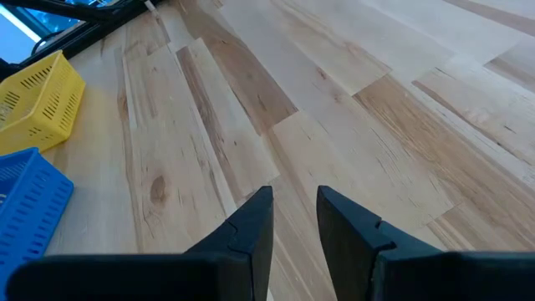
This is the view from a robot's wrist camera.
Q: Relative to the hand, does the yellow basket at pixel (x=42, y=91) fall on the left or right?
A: Left!
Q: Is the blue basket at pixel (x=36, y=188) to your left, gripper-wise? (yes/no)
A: Yes.
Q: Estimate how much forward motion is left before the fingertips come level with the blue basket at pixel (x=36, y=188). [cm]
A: The blue basket at pixel (x=36, y=188) is 13.8 cm ahead.
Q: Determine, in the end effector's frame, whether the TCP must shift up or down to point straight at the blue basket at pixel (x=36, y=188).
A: In the tool frame, the vertical direction toward the blue basket at pixel (x=36, y=188) is down.
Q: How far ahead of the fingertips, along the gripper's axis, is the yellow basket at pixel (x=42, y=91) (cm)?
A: 25.7 cm in the pointing direction.
